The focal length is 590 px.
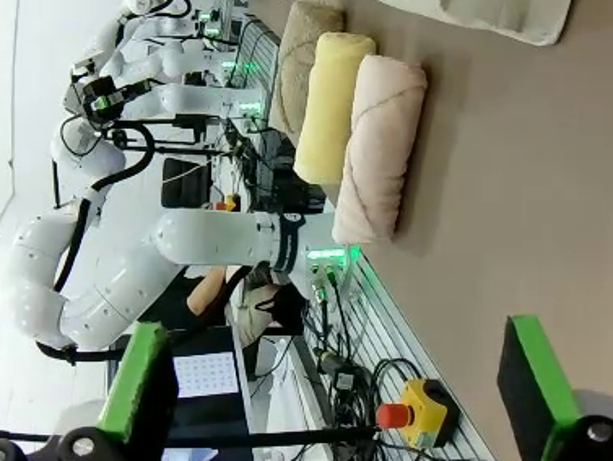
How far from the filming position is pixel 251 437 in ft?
2.989

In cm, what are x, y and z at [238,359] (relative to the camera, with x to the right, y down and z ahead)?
(-18.4, 34.3, 154.7)

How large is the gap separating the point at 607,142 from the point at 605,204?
0.140ft

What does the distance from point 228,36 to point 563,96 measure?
11.702 feet

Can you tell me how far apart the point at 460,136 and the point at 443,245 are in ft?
0.359

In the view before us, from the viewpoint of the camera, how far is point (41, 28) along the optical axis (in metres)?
4.161

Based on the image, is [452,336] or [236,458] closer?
[452,336]

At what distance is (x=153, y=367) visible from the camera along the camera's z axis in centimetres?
12.2

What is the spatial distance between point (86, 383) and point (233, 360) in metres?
2.389

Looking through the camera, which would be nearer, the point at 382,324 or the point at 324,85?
the point at 324,85

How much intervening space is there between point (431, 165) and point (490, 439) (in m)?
0.284

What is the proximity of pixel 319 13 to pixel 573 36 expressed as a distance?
1.725 feet

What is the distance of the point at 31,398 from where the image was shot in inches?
128.36

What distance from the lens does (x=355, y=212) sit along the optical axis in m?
0.654

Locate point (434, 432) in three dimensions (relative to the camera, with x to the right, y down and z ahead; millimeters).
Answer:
(180, 291, 801)

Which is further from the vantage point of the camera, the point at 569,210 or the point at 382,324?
the point at 382,324

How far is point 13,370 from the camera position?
3.403 meters

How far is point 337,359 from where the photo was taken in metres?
1.200

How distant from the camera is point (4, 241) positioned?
4.561m

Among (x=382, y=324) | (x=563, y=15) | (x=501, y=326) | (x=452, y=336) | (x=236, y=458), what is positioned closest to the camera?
(x=563, y=15)

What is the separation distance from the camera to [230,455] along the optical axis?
1.352 m

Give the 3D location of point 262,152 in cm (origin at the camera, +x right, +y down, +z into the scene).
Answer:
(-17.0, -29.8, 224.9)

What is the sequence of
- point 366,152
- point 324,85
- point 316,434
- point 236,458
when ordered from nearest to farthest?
point 366,152 < point 324,85 < point 316,434 < point 236,458
